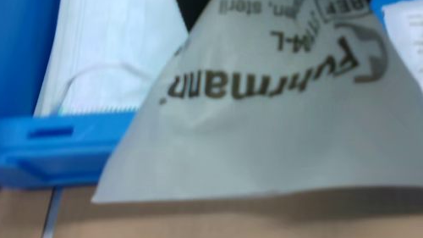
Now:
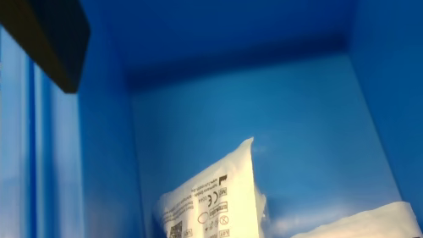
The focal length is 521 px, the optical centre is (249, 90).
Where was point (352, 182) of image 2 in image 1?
out of view
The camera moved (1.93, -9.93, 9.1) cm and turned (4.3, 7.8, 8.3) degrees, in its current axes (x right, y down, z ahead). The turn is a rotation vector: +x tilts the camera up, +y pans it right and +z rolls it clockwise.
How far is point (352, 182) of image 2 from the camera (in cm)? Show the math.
In image 1: out of view, so can't triangulate
Depth ≈ 26.3 cm
